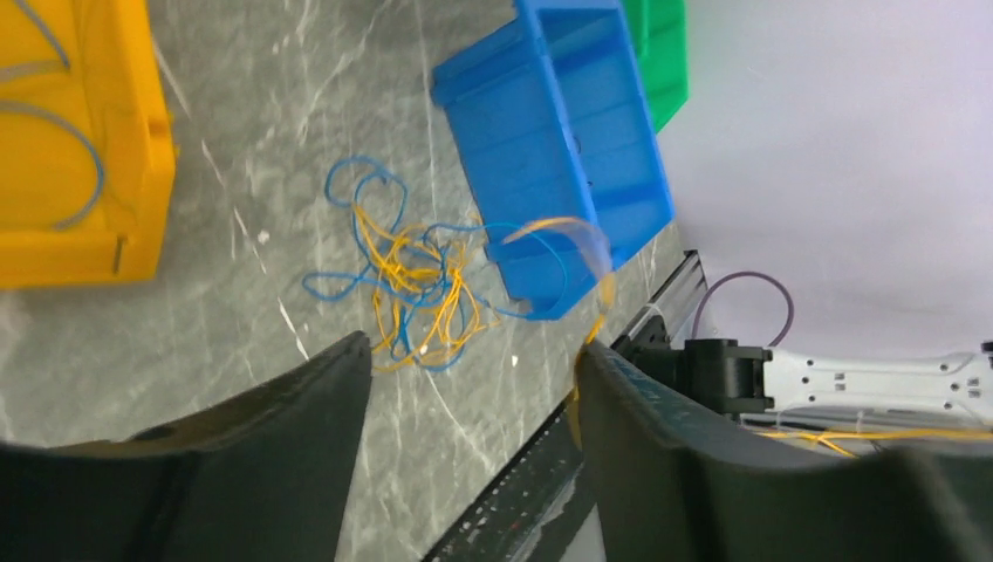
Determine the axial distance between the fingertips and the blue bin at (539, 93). Looks like 24.9 centimeters.
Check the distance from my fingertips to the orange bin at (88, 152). My estimate: 22.7 centimeters.
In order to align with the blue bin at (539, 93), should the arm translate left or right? Right for the blue bin at (539, 93).
